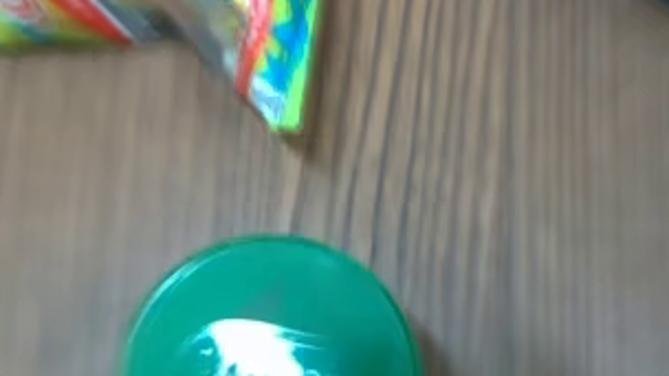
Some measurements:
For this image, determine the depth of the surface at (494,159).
Around 24.4 cm.
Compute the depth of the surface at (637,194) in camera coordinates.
About 23.6 cm.
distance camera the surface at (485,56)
Maybe 25.6 cm.
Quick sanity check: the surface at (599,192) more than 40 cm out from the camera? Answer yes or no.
no
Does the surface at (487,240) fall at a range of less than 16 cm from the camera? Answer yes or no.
no
